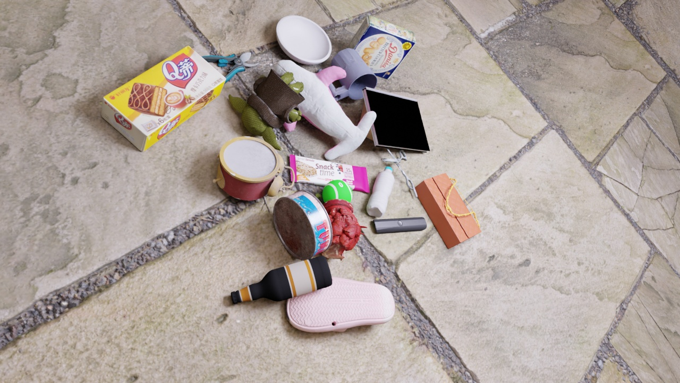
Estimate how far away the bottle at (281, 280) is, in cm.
89.2
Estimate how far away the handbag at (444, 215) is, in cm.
120.5
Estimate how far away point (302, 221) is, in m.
0.92
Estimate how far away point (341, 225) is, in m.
0.96
